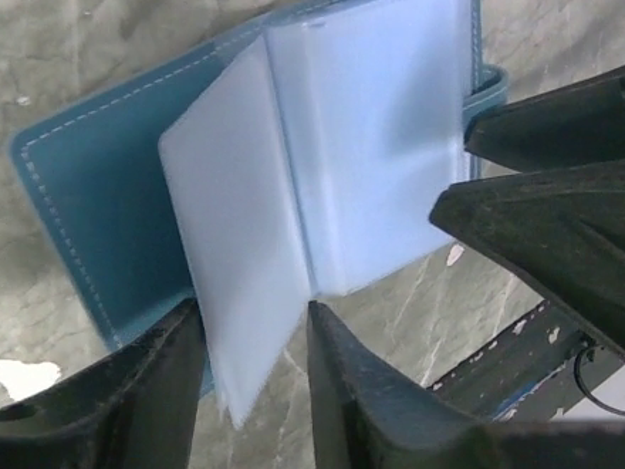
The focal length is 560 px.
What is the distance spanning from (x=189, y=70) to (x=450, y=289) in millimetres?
167

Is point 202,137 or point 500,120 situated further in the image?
point 500,120

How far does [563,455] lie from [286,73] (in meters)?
0.139

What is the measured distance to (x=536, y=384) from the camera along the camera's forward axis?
0.348m

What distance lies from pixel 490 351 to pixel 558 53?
6.09 inches

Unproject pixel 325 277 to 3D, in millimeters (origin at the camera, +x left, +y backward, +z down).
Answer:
(-5, -198, 15)

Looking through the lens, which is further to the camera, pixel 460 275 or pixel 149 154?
pixel 460 275

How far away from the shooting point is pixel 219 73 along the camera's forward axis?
14.7 centimetres

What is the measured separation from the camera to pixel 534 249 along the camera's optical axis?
155 millimetres

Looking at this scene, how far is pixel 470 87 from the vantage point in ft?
0.632

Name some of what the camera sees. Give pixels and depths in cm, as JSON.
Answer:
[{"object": "card holder", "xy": [250, 185], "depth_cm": 15.4}]

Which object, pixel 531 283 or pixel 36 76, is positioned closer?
pixel 36 76

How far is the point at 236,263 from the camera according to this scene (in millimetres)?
152

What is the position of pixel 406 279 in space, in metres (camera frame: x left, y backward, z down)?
(-0.040, -0.239, 0.019)

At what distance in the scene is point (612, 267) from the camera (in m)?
0.148

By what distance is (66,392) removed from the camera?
79 millimetres

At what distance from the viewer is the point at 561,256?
15.3 cm

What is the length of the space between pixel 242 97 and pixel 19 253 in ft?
0.239
